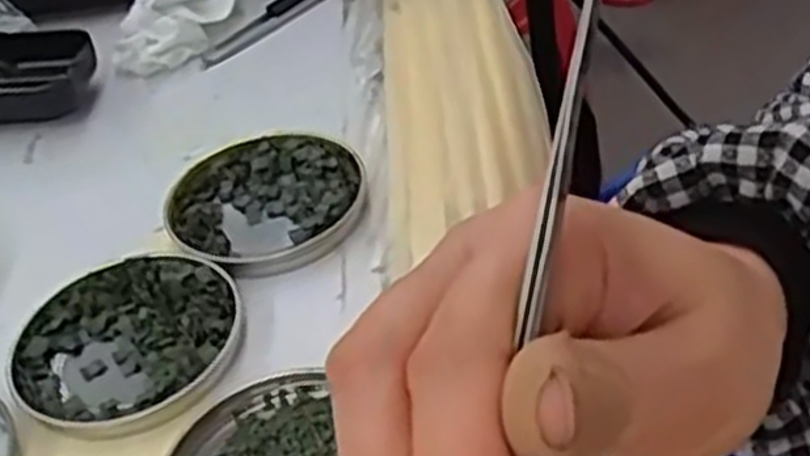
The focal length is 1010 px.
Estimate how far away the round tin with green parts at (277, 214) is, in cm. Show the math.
Endpoints: (163, 229), (365, 177)
Actual span ≈ 8.4 cm
Span in pixels = √((365 - 163)² + (229 - 177)²) = 209 px
Distance = focal length · actual span / span in pixels = 1010 · 8.4 / 209 = 40.6 cm
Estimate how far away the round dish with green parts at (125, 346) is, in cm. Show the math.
Endpoints: (13, 346), (239, 346)
Actual span ≈ 8.0 cm
Span in pixels = 239 - 13 = 226 px
Distance = focal length · actual span / span in pixels = 1010 · 8.0 / 226 = 35.8 cm
